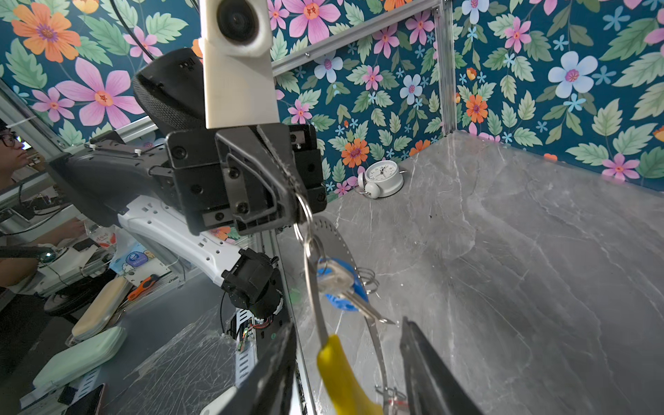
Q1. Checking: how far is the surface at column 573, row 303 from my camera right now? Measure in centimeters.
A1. Close to 35.3 centimeters.

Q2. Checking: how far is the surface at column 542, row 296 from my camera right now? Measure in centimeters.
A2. Close to 37.3 centimeters.

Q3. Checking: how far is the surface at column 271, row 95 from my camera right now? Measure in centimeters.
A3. Close to 16.3 centimeters.

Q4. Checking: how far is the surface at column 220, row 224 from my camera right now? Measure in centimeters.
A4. Close to 16.5 centimeters.

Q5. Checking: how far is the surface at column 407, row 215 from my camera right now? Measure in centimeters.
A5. Close to 60.3 centimeters.

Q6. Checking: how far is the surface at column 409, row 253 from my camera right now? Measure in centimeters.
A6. Close to 51.5 centimeters.

